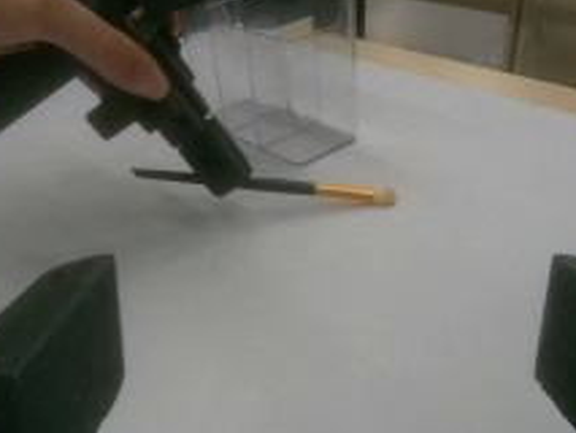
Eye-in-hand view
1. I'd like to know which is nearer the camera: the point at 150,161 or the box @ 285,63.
the box @ 285,63
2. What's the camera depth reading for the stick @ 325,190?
around 358 mm
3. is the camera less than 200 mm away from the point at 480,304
nope
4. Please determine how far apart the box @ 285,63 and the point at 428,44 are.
around 2462 mm
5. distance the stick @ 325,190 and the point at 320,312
around 96 mm
